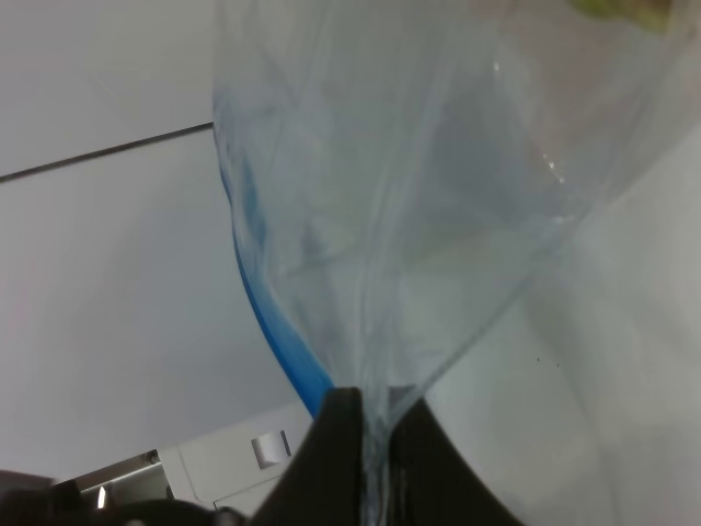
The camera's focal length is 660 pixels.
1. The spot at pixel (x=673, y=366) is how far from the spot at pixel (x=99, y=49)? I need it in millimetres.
510 mm.
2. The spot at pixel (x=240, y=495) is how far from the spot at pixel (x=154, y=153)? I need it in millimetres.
872 mm.
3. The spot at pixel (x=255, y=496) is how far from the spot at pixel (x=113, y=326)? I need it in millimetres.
718 mm.
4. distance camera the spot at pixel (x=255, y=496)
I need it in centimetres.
132.7 cm.
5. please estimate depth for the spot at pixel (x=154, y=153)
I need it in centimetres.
64.7 cm.
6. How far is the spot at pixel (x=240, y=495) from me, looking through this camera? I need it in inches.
51.7 in.
